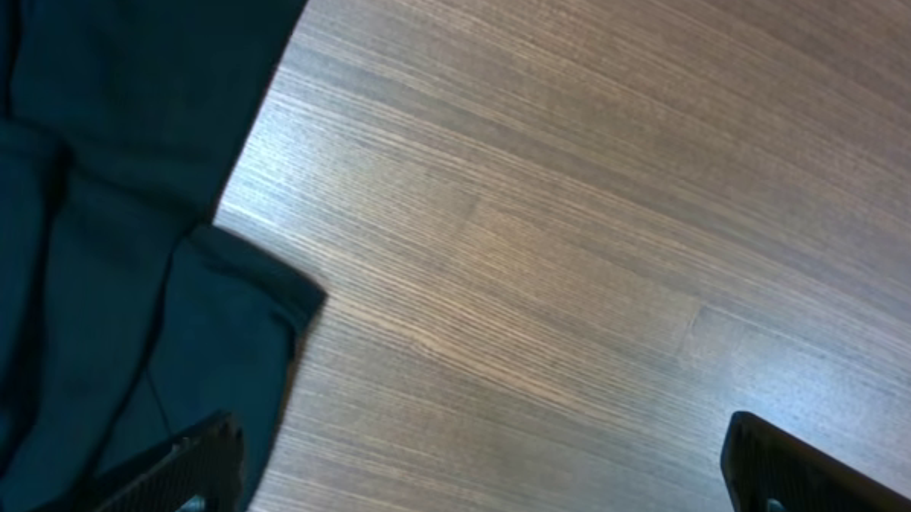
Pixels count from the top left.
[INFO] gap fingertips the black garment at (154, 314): 24.5 cm
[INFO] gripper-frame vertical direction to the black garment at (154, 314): down
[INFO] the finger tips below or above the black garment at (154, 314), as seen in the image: below
